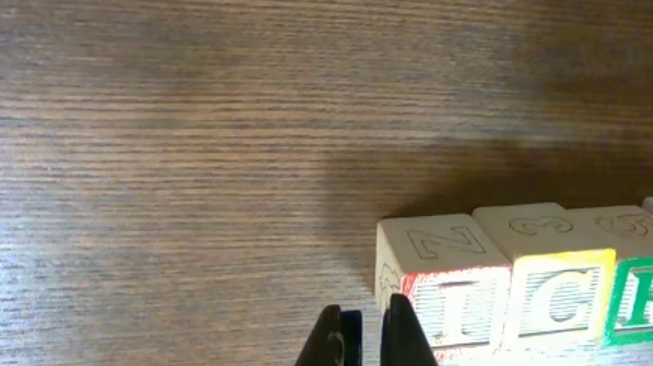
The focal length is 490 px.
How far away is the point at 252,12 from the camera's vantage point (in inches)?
4.94

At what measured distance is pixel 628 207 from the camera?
15.4 cm

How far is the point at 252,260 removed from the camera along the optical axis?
0.496ft

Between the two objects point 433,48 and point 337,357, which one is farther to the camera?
point 433,48

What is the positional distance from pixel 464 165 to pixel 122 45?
10.1cm

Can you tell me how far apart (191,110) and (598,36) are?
11.9 cm

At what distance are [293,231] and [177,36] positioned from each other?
2.52 inches

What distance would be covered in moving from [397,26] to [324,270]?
0.08 meters

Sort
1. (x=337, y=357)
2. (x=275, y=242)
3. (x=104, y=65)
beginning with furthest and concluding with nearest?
(x=275, y=242)
(x=104, y=65)
(x=337, y=357)

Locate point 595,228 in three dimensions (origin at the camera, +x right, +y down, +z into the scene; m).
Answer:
(0.079, 0.014, 0.140)

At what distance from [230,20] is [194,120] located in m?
0.03

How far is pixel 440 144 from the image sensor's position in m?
0.14

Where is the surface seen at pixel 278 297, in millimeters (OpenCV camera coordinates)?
(-15, 36, 157)

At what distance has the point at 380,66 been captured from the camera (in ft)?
0.44

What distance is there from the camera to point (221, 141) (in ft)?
0.45

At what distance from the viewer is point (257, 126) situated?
0.448ft

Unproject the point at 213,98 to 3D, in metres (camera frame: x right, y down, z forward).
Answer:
(-0.030, -0.023, 0.132)

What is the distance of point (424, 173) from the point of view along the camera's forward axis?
147mm

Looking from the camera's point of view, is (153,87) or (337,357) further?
(153,87)

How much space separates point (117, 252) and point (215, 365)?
0.05 meters

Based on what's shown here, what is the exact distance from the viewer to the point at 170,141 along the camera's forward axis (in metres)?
0.14

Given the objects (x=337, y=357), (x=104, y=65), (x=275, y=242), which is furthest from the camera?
(x=275, y=242)

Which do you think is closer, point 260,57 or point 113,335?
point 260,57
